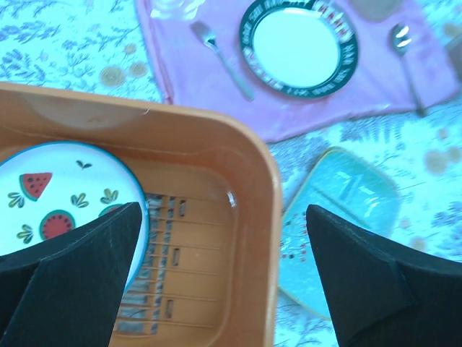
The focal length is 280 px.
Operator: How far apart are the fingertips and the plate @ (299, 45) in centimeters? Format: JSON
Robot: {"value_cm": 41.2}
